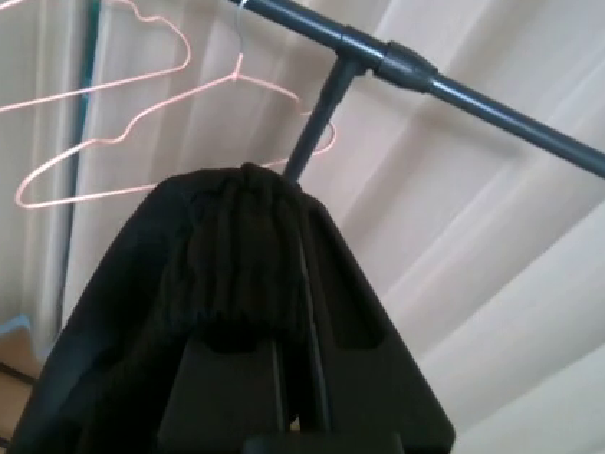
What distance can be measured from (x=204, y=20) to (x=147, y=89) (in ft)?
0.536

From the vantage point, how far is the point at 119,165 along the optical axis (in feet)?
2.689

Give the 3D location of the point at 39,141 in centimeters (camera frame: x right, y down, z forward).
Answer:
(-49.9, -16.3, 82.7)

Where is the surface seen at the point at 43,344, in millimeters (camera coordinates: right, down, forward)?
(-720, 328, 1216)

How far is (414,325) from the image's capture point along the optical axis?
93.1cm

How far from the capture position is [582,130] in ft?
1.944

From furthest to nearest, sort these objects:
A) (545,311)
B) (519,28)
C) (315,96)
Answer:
(545,311) > (315,96) > (519,28)

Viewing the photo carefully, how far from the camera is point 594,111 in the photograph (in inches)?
22.58

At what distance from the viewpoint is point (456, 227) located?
2.420 ft

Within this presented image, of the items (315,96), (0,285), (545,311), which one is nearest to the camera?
(315,96)

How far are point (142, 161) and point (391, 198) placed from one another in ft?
1.438

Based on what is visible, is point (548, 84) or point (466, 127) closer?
point (548, 84)

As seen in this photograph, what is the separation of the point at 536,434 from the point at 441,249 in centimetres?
53.3

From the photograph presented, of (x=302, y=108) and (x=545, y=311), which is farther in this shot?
(x=545, y=311)

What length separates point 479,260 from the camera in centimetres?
79.0

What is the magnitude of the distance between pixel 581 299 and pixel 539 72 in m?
0.399

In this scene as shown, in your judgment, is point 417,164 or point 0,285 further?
point 0,285

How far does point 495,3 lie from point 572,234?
347 millimetres

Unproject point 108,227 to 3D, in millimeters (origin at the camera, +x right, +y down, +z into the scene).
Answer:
(-401, 2, 921)

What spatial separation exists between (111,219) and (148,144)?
212mm

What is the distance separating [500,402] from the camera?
3.267 ft

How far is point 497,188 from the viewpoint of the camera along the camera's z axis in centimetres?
68.2

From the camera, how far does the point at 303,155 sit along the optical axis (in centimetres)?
49.3
